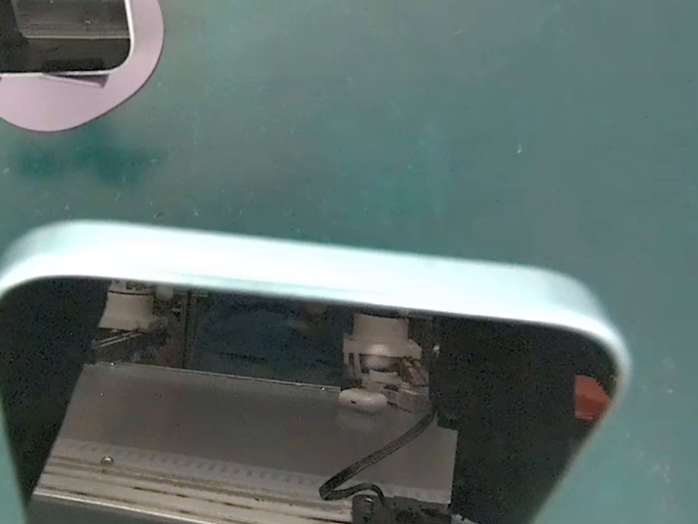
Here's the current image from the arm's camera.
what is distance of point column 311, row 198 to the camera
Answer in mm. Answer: Somewhere near 245 mm.
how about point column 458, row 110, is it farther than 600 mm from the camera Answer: no
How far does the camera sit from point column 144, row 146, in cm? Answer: Roughly 23.6 cm from the viewpoint.
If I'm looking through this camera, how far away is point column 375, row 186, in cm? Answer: Point column 375, row 186 sits about 25.2 cm away.
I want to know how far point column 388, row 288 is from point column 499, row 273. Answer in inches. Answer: Just about 0.5 in.
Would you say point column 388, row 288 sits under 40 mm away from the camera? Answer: no
